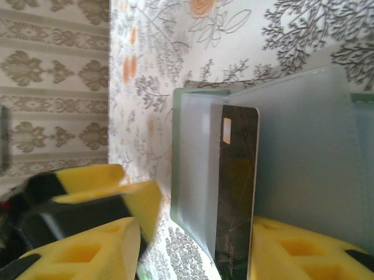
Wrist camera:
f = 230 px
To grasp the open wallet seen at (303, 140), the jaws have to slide right.
